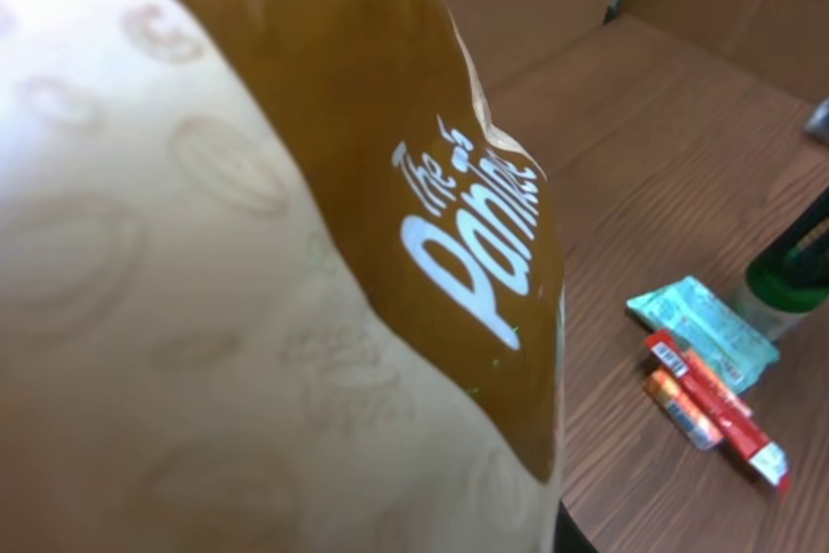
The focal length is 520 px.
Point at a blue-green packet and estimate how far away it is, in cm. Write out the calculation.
Position in the image: (683, 308)
Opposite edges: (656, 290), (761, 370)
Size in the image = √((761 - 656)² + (370 - 290)²) = 132 px
Physical size ≈ 12.1 cm
Depth = focal length · physical size / size in the image = 520 · 12.1 / 132 = 47.7 cm
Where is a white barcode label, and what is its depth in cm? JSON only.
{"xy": [671, 360], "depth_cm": 46.4}
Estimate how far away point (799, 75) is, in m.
0.767
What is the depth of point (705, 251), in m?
0.593
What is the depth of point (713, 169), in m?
0.676
